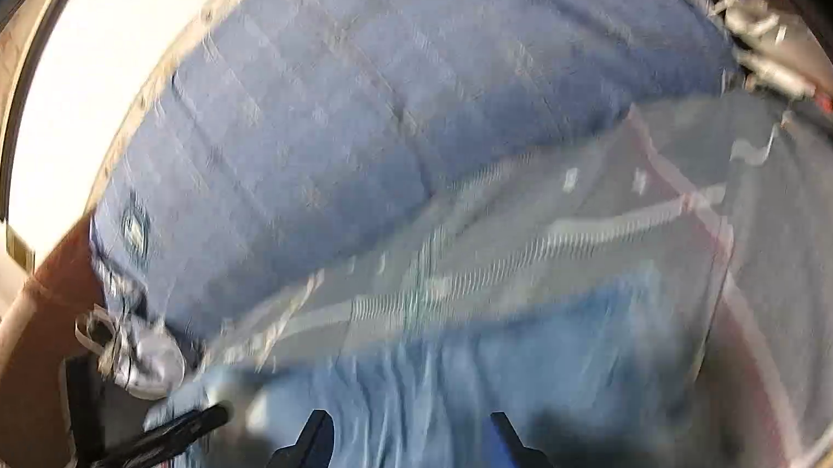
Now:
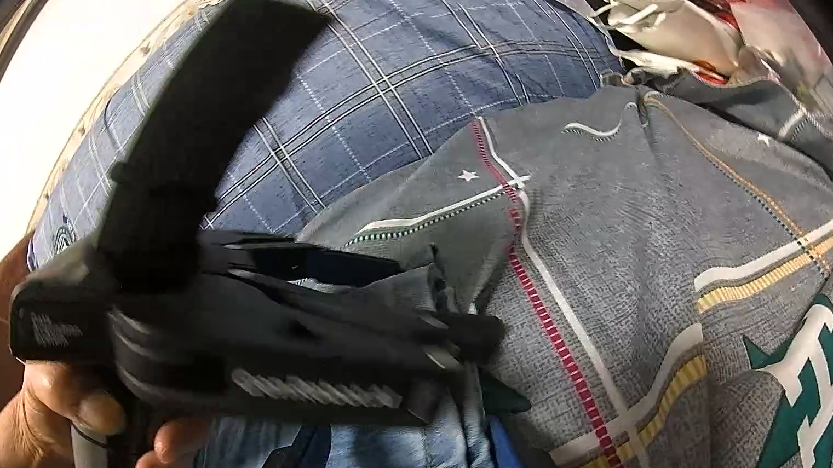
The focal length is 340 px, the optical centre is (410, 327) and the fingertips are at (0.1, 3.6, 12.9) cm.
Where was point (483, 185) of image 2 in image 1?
[656, 199]
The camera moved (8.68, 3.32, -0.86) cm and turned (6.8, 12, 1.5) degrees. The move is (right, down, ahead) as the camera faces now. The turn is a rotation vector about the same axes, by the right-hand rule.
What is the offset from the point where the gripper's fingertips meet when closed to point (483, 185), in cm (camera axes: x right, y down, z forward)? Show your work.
In image 1: (656, 199)
Lens distortion: too large to triangulate
Depth by eye ≈ 22.6 cm
Right of the camera ≈ 5.3 cm
Down from the camera ≈ -10.2 cm
Offset = (right, down, depth) - fingertips = (5.3, -10.2, 22.6) - (0.1, 3.6, 12.9) = (5.2, -13.8, 9.7) cm
Between the fingers? no
